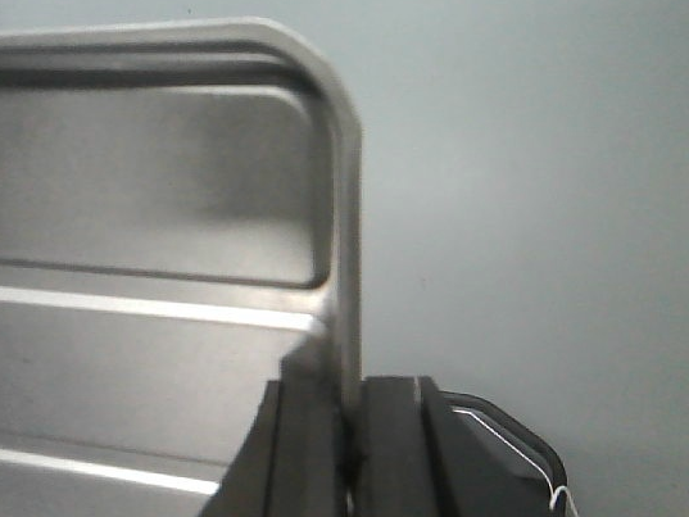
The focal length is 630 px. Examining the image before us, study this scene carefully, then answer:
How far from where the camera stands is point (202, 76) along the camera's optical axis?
0.138 meters

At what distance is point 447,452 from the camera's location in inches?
3.63

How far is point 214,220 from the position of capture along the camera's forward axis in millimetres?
153

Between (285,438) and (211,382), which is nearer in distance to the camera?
(285,438)

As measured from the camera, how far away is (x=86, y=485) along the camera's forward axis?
0.578ft

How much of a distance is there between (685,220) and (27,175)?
3.095 feet

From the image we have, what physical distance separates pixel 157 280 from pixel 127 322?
0.56 inches

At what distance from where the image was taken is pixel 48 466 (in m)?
0.177

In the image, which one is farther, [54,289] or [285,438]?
[54,289]

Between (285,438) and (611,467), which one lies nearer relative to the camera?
(285,438)

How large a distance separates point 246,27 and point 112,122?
51 mm

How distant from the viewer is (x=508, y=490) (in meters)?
0.082

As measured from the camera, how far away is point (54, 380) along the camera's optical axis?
0.562ft

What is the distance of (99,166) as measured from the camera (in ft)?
0.510

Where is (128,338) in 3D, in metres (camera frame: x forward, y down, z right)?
(0.166, 0.021, -0.056)

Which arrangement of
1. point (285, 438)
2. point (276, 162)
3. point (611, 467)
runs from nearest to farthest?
point (285, 438), point (276, 162), point (611, 467)

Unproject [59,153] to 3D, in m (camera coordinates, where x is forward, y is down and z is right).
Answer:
(0.157, -0.026, -0.071)

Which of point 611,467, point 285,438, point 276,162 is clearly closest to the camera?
point 285,438

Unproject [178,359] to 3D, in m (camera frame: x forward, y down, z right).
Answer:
(0.165, 0.026, -0.043)

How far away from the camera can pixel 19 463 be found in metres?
0.178
